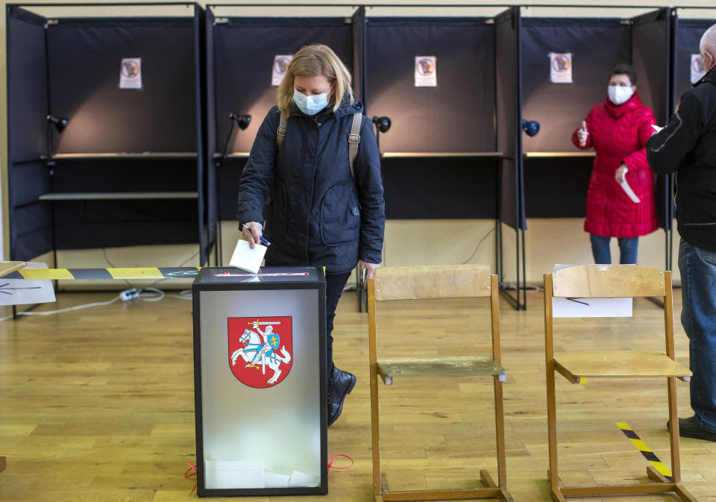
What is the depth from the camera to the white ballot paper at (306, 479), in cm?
246.1
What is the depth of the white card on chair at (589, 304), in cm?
259.6
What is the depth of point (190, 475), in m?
2.65
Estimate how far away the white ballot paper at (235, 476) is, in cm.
244.1
